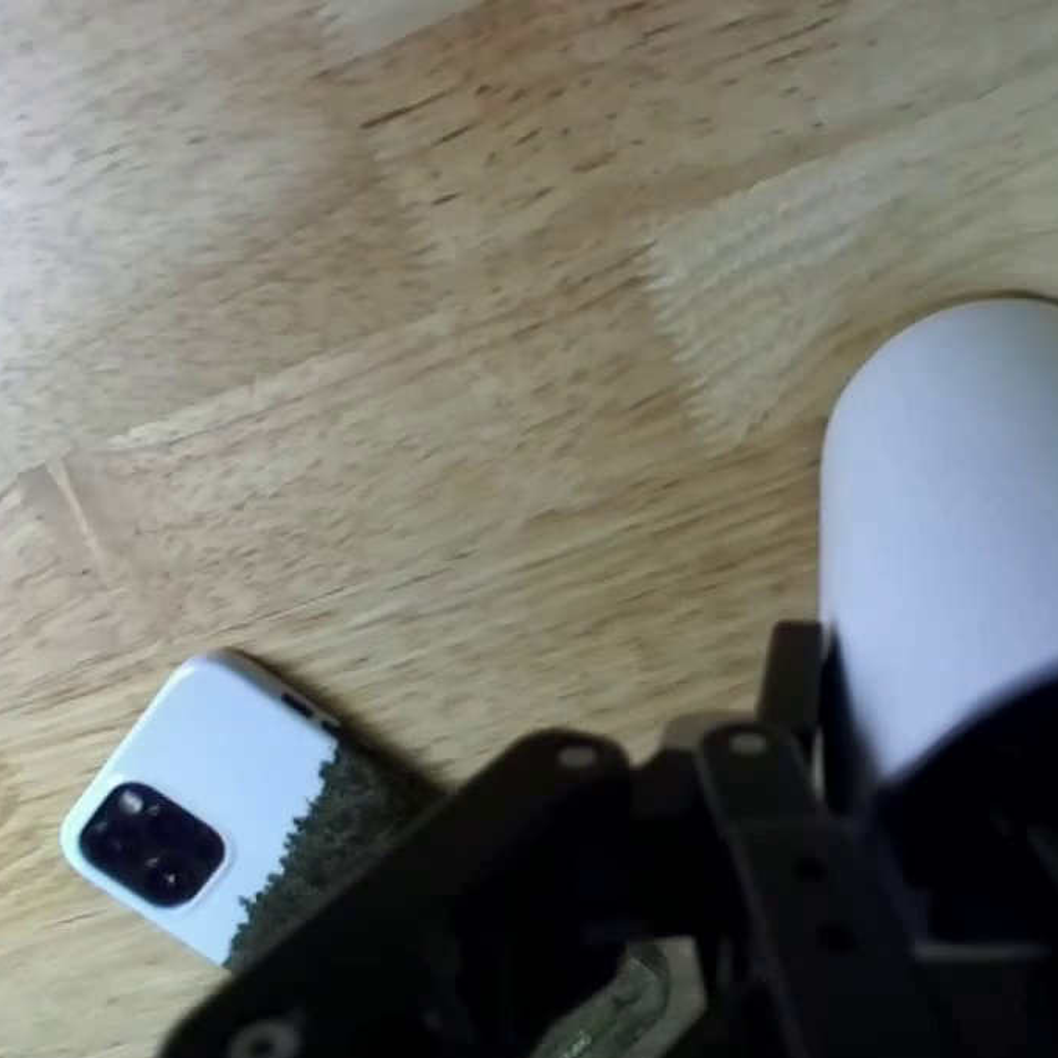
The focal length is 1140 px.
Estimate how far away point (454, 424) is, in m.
0.252
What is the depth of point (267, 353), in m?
0.249
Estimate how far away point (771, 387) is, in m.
0.245
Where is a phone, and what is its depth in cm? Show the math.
Location: (198, 797)
Endpoints: (124, 741), (287, 846)
Size in pixels = √((287 - 124)² + (846 - 741)²) = 194 px
Actual size ≈ 4.6 cm
Distance = focal length · actual size / size in pixels = 1140 · 4.6 / 194 = 27.0 cm
